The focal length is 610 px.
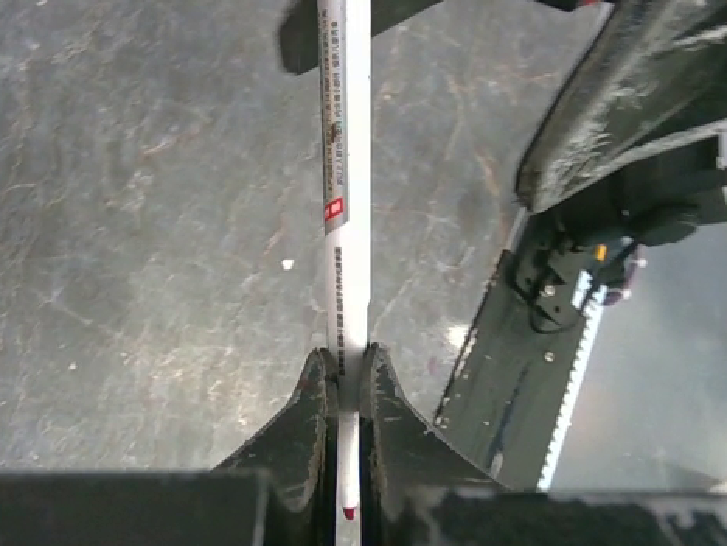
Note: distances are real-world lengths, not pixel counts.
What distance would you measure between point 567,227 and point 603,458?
0.667 ft

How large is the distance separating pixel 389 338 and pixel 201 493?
38.4 cm

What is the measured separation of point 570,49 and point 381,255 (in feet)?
1.121

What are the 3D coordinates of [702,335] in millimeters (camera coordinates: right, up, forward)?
(372, -68, 665)

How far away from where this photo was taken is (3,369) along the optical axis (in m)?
0.282

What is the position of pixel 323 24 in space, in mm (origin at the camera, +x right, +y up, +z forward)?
(-8, 51, 124)

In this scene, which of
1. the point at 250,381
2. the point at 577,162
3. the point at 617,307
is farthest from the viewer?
the point at 617,307

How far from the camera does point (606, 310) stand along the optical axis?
1.860 ft

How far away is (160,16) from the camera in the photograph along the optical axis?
35.8cm

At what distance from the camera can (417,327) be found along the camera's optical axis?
0.432 meters

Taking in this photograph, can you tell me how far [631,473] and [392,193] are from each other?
344 mm

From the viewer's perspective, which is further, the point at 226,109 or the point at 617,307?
the point at 617,307

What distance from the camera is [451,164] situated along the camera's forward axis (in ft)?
1.578

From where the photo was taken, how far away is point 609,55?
0.365 ft

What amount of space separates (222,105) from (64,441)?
209mm

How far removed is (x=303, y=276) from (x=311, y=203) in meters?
0.049

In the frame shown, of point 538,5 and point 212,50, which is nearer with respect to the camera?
point 212,50

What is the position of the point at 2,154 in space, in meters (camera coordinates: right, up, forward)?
(-0.177, 0.058, 0.296)

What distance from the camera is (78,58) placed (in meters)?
0.326

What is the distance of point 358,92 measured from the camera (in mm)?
127

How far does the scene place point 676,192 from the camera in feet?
1.395

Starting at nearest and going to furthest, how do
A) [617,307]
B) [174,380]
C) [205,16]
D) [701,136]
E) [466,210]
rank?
[701,136] → [174,380] → [205,16] → [466,210] → [617,307]

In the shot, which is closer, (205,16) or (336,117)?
(336,117)
